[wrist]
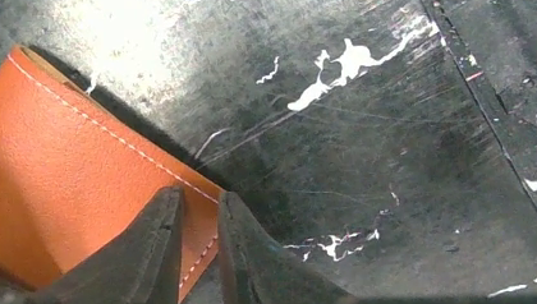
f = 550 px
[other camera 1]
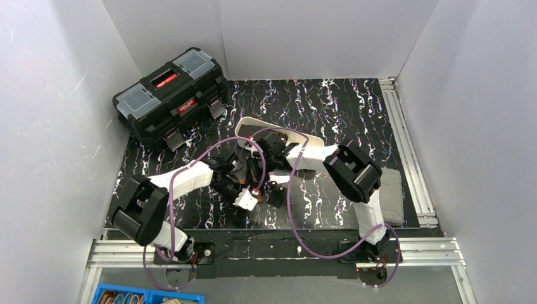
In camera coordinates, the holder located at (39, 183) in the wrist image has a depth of 0.143 m.
